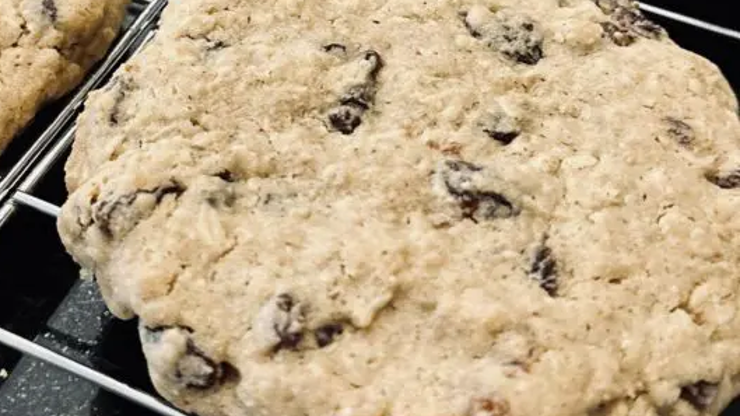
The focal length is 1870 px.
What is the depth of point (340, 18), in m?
0.278
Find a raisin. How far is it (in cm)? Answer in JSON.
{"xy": [130, 209], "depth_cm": 25.0}
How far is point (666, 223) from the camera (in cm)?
25.2
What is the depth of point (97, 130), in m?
0.264
